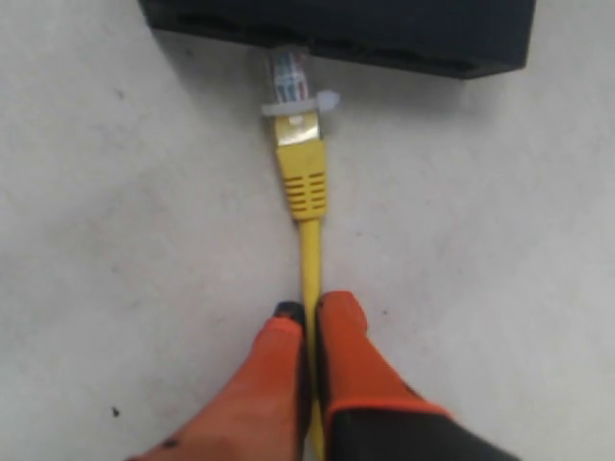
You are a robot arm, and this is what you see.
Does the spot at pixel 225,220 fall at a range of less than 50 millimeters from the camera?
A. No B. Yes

A.

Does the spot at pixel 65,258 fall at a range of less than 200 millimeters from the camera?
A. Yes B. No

A.

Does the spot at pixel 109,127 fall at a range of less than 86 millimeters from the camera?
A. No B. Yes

A.

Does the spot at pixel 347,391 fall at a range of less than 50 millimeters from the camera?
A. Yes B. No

B.

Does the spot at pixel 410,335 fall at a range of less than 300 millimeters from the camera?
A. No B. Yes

B.

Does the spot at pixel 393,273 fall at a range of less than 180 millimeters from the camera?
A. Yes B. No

A.

